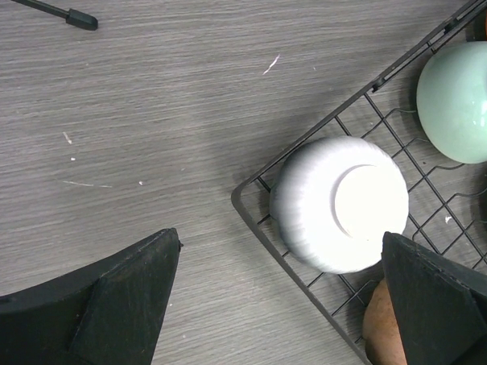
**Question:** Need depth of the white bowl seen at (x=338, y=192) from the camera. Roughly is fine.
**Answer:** Approx. 10 in

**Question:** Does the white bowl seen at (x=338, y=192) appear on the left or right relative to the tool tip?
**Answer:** Right

